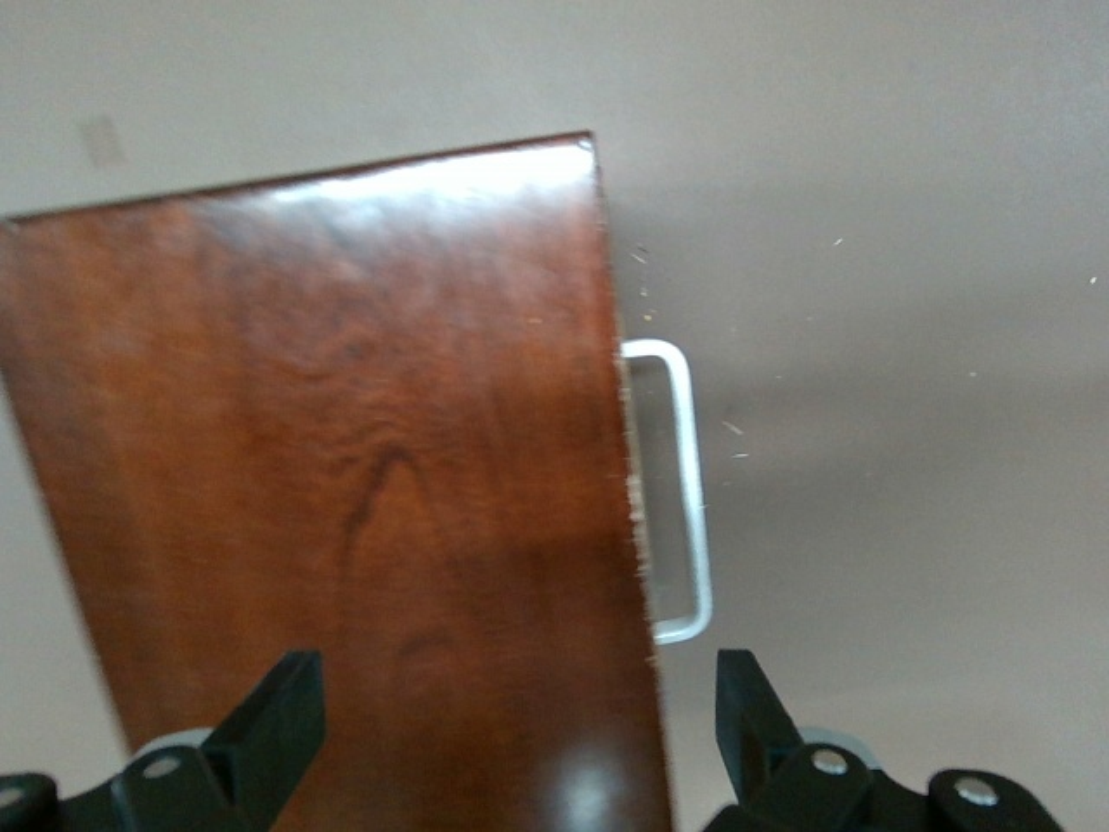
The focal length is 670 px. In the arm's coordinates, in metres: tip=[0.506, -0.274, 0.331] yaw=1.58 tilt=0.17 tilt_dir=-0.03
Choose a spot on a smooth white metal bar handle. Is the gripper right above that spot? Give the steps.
Smooth white metal bar handle: at (683, 628)
Where the gripper would land: (537, 490)
Offset right in the image ≈ 0.102 m
Offset up in the image ≈ -0.195 m
Image right, in the arm's axes = (cos(yaw), sin(yaw)) = (cos(1.58), sin(1.58)) = (-0.009, 1.000)
Image up, in the arm's axes = (-sin(yaw), cos(yaw)) = (-1.000, -0.009)
Move = offset right × image right + offset up × image up = 0.102 × (-0.009, 1.000) + (-0.195) × (-1.000, -0.009) = (0.194, 0.104) m
Target = tip + move = (0.506, -0.274) + (0.194, 0.104) = (0.700, -0.170) m
Length of the move = √(0.194² + 0.104²) = 0.220 m
Lined up (within 0.02 m)? 0.220 ≥ 0.02, so no
